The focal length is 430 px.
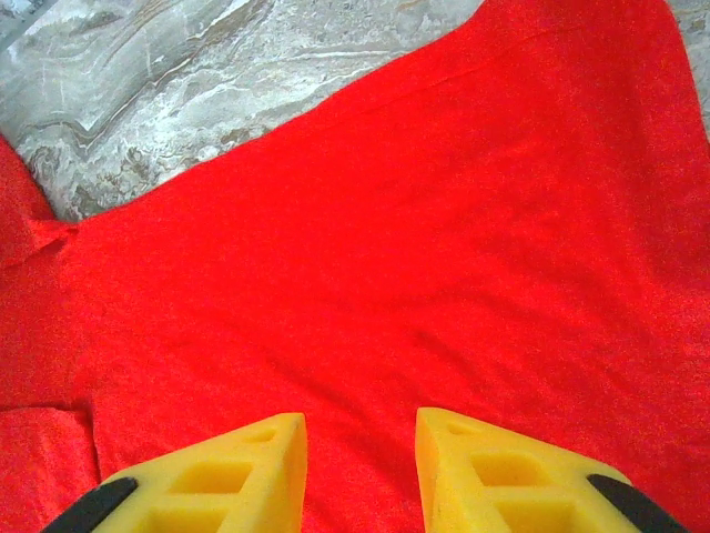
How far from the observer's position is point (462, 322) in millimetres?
190

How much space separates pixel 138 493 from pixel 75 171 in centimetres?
35.2

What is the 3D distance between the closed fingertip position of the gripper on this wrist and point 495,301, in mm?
109

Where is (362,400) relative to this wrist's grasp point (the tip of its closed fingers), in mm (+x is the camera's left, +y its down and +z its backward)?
(-2, 29, -118)

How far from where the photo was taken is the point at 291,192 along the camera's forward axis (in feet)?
0.774

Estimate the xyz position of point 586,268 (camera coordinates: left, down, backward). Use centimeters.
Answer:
(-9.0, 0.0, -16.8)

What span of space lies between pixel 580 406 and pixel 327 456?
0.398ft

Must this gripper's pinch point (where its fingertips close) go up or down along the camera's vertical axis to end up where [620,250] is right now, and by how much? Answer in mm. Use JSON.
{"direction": "up", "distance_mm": 42}

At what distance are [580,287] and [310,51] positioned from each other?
0.598ft

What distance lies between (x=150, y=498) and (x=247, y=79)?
246 mm

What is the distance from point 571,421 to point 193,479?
0.149 metres

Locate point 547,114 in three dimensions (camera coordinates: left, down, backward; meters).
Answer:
(-0.078, -0.062, -0.177)

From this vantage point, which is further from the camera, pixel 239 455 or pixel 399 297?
pixel 399 297

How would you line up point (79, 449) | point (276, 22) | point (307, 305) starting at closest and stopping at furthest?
point (307, 305) → point (276, 22) → point (79, 449)

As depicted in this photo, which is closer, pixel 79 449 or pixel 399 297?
pixel 399 297

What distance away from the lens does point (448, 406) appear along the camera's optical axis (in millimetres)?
191

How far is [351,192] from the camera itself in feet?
0.720

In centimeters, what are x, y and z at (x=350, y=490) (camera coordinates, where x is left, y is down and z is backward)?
(0.3, 11.0, -21.2)

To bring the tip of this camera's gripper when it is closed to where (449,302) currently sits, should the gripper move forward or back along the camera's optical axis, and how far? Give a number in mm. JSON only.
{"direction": "forward", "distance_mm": 100}

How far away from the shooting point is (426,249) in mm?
199

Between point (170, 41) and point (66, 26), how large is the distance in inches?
5.32

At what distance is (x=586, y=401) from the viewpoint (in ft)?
0.541

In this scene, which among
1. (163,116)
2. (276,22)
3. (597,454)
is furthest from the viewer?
(163,116)

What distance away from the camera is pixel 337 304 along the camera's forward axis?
0.219m

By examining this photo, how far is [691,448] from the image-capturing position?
0.488ft

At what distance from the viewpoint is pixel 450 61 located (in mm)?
197

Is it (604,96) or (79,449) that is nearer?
(604,96)
